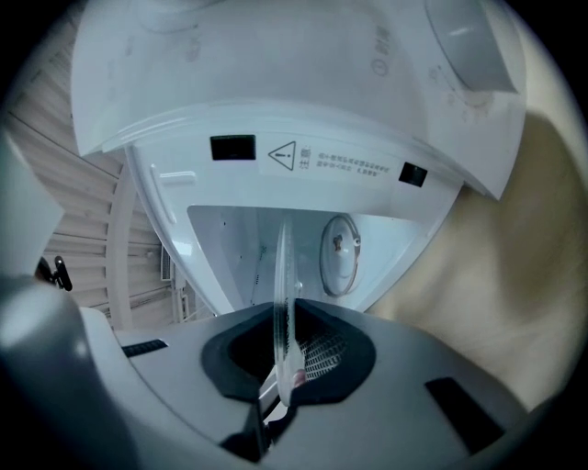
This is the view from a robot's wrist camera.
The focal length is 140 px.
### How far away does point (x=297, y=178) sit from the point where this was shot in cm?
6.7

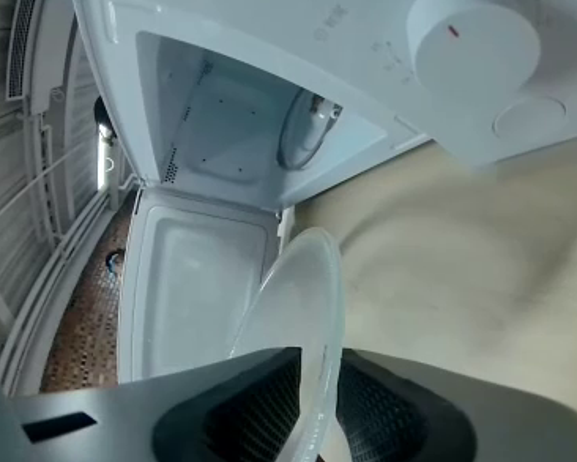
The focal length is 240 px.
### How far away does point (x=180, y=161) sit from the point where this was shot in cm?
36.7

